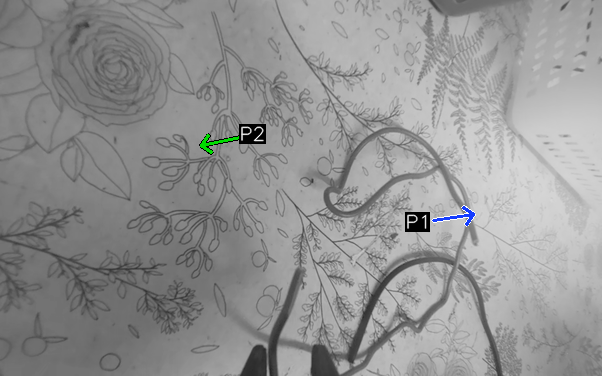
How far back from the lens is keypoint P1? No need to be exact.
211 mm
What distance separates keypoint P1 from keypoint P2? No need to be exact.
196 mm
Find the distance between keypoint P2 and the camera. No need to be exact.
115 mm
